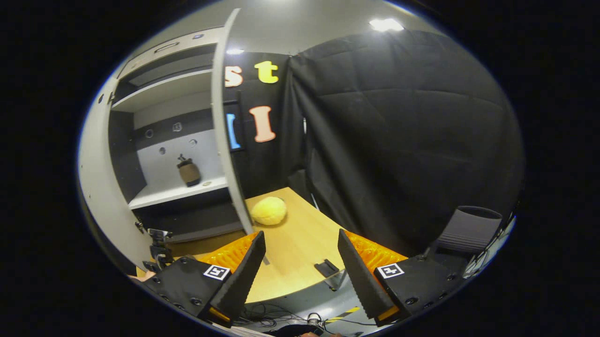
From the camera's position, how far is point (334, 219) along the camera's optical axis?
3.525 ft

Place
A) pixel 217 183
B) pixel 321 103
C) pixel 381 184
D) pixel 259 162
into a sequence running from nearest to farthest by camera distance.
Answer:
1. pixel 217 183
2. pixel 381 184
3. pixel 321 103
4. pixel 259 162

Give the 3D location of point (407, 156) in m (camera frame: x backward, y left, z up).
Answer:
(-0.614, -0.537, 0.092)

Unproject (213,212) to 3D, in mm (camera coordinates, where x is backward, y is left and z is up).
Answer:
(-616, 421, -224)

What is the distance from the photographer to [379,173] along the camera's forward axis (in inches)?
30.30

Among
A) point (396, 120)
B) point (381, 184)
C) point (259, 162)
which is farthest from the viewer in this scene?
point (259, 162)

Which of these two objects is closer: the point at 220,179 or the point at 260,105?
the point at 220,179

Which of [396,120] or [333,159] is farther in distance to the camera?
[333,159]

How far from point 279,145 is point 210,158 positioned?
2.106ft

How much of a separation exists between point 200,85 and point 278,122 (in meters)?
0.78

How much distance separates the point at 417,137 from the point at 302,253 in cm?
78.7

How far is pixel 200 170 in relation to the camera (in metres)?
0.63

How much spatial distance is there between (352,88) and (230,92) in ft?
2.71

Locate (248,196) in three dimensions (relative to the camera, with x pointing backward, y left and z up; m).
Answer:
(-1.100, 0.404, -0.213)

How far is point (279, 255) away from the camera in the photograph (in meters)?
0.51

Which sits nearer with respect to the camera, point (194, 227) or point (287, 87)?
point (194, 227)

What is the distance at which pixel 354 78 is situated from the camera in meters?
0.70

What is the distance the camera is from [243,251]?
10.0 cm

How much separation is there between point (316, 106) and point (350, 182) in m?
0.66

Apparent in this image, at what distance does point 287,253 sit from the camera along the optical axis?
20.42 inches

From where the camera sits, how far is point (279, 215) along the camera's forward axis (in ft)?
2.29

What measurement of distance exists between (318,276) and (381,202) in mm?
617

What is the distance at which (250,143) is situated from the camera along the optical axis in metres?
1.03
